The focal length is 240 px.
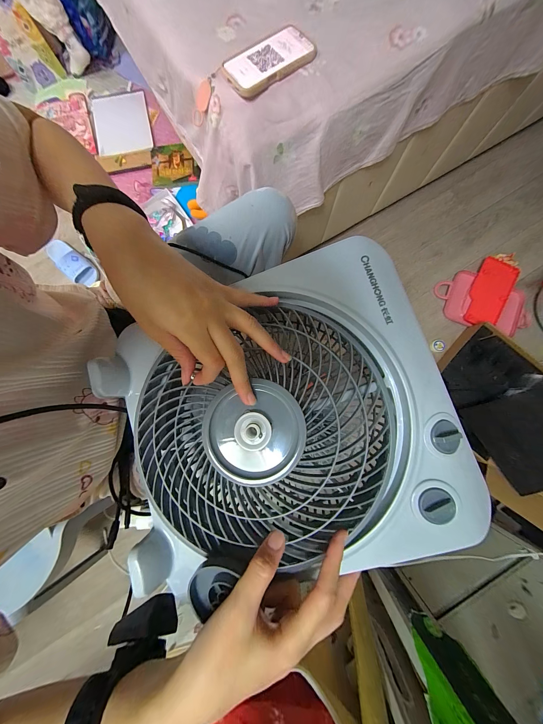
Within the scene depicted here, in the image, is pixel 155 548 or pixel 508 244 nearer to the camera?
pixel 155 548

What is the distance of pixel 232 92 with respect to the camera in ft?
1.331

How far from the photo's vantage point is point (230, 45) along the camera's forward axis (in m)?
0.436

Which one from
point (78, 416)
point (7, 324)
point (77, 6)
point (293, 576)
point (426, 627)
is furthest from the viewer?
point (77, 6)

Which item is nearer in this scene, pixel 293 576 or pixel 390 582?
pixel 293 576

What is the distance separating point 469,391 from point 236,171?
37.41 inches

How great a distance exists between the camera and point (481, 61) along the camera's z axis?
1.613 feet

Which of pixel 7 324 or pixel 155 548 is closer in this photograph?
pixel 7 324

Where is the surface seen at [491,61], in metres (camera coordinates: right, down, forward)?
(0.470, -0.640, 0.505)

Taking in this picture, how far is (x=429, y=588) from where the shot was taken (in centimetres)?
60.7

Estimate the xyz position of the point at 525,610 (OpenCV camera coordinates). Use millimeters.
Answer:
(506, 495, 473)

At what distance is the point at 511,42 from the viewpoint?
0.488 m

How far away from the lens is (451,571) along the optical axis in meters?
0.608

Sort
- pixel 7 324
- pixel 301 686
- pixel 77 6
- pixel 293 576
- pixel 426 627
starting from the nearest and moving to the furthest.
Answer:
pixel 7 324, pixel 293 576, pixel 426 627, pixel 301 686, pixel 77 6

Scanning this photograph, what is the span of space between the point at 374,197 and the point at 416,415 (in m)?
0.751

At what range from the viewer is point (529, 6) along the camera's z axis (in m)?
0.448

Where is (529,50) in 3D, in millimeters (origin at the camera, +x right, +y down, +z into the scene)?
(574, -691, 527)

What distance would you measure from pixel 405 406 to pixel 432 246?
0.944 m

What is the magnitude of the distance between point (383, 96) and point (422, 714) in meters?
1.086

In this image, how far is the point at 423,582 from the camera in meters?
0.627

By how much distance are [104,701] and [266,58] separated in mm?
820

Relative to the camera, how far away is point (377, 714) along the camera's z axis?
0.352 metres

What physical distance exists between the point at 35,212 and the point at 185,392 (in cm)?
23.1
